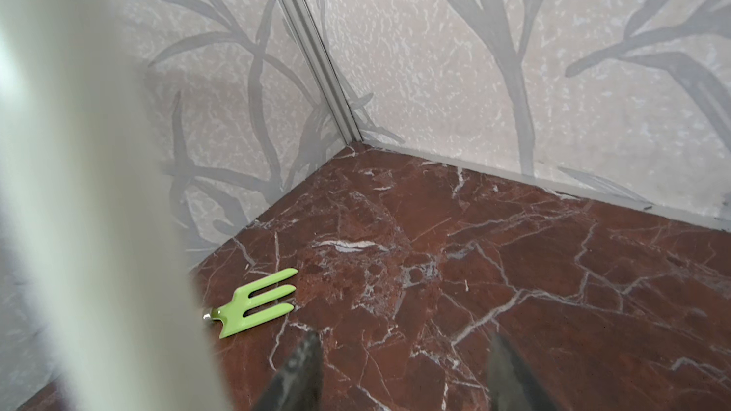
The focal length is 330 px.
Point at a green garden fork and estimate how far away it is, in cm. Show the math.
Pixel: (229, 313)
Edge pixels: (212, 320), (295, 287)
Size in the image = √((295 − 212)² + (320 − 287)²) = 89 px
Real size ≈ 10.7 cm
Distance from the camera = focal length × real size / size in the image = 330 × 10.7 / 89 = 39.7 cm
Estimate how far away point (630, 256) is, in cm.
30.6
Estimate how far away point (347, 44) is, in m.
0.58
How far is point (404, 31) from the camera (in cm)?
47.8
